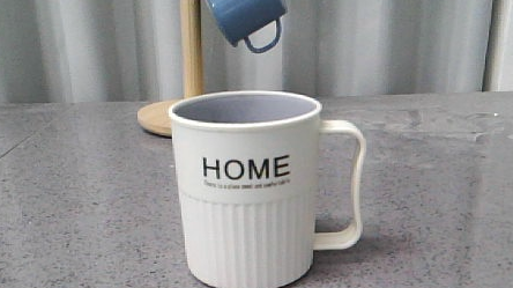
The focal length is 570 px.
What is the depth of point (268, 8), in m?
0.570
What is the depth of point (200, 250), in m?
0.312
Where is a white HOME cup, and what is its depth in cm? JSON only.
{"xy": [246, 190], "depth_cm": 28.7}
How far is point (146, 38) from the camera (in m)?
0.745
